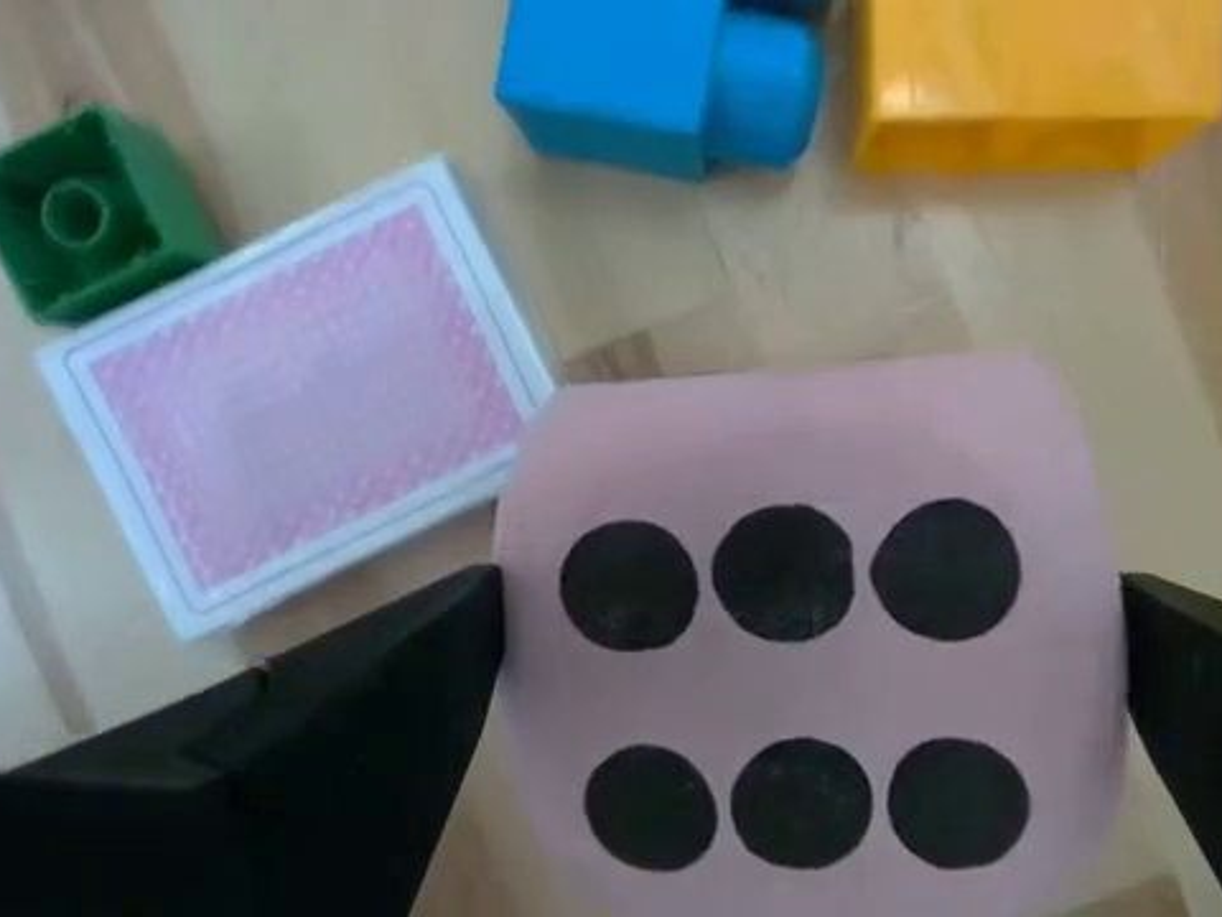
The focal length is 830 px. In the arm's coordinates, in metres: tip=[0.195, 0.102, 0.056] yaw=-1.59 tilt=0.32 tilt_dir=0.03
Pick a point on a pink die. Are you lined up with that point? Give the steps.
Pink die: pixel (815, 671)
Going straight down, the gripper lands at: (812, 604)
Offset right in the image ≈ 0.000 m
Offset up in the image ≈ -0.007 m
Image right, in the arm's axes = (cos(yaw), sin(yaw)) = (cos(-1.59), sin(-1.59)) = (-0.019, -1.000)
Image up, in the arm's axes = (-sin(yaw), cos(yaw)) = (1.000, -0.019)
Move = offset right * image right + offset up * image up = 0.000 * (-0.019, -1.000) + (-0.007) * (1.000, -0.019) = (-0.007, 0.000) m
Goal = tip + move = (0.195, 0.102) + (-0.007, 0.000) = (0.188, 0.102) m
Length of the move = sqrt((-0.007)^2 + 0.000^2) = 0.007 m
Lined up (within 0.02 m)? 0.007 < 0.02, so yes
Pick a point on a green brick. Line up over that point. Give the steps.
Green brick: pixel (90, 215)
Going straight down, the gripper lands at: (812, 604)
Offset right in the image ≈ -0.137 m
Offset up in the image ≈ 0.064 m
Image right, in the arm's axes = (cos(yaw), sin(yaw)) = (cos(-1.59), sin(-1.59)) = (-0.019, -1.000)
Image up, in the arm's axes = (-sin(yaw), cos(yaw)) = (1.000, -0.019)
Move = offset right * image right + offset up * image up = -0.137 * (-0.019, -1.000) + 0.064 * (1.000, -0.019) = (0.067, 0.136) m
Goal = tip + move = (0.195, 0.102) + (0.067, 0.136) = (0.262, 0.238) m
Length of the move = sqrt(0.067^2 + 0.136^2) = 0.152 m
Lined up before moving (within 0.02 m)? 0.152 >= 0.02, so no
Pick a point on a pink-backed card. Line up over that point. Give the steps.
Pink-backed card: pixel (301, 398)
Going straight down, the gripper lands at: (812, 604)
Offset right in the image ≈ -0.095 m
Offset up in the image ≈ 0.028 m
Image right, in the arm's axes = (cos(yaw), sin(yaw)) = (cos(-1.59), sin(-1.59)) = (-0.019, -1.000)
Image up, in the arm's axes = (-sin(yaw), cos(yaw)) = (1.000, -0.019)
Move = offset right * image right + offset up * image up = -0.095 * (-0.019, -1.000) + 0.028 * (1.000, -0.019) = (0.030, 0.094) m
Goal = tip + move = (0.195, 0.102) + (0.030, 0.094) = (0.225, 0.196) m
Length of the move = sqrt(0.030^2 + 0.094^2) = 0.099 m
Lined up before moving (within 0.02 m)? 0.099 >= 0.02, so no
